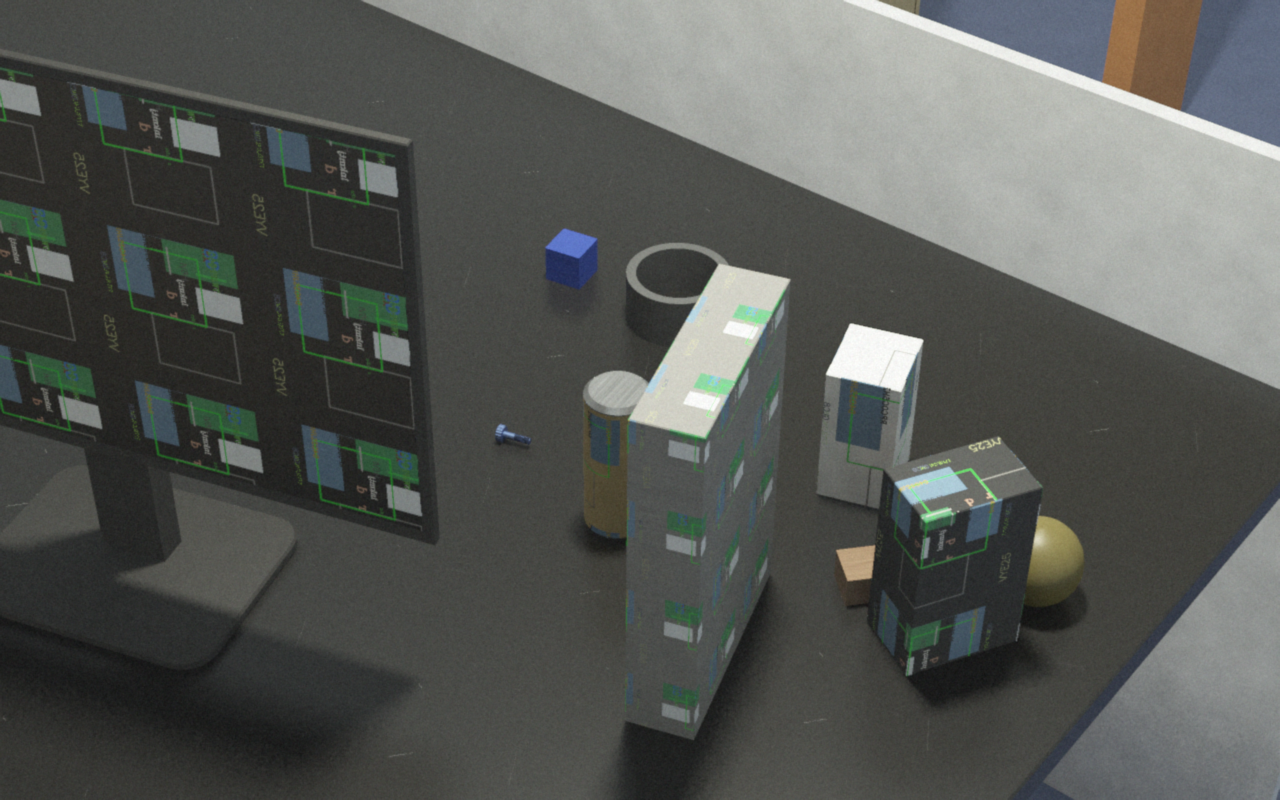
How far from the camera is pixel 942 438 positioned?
176.9 centimetres

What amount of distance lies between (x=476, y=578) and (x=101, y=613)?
0.929 ft

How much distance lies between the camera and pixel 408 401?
141.0cm

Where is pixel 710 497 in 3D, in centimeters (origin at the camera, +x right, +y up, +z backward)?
(4.6, -6.4, -137.8)

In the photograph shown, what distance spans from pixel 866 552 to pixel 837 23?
0.69m

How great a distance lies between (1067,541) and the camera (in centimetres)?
157.8

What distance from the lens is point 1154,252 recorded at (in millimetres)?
1999

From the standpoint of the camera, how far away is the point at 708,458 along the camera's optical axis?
134.7 centimetres

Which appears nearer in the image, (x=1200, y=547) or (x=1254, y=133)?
(x=1200, y=547)

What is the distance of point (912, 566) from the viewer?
149.6 centimetres

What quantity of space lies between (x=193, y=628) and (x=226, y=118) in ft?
1.43

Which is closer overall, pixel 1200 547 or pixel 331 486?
pixel 331 486

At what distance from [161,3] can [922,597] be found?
1254mm

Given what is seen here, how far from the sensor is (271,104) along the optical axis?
2.17 meters

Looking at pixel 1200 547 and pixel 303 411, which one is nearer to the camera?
pixel 303 411

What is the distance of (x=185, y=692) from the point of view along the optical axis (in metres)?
1.53

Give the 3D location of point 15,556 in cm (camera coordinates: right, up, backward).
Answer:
(-48.4, -12.1, -163.1)
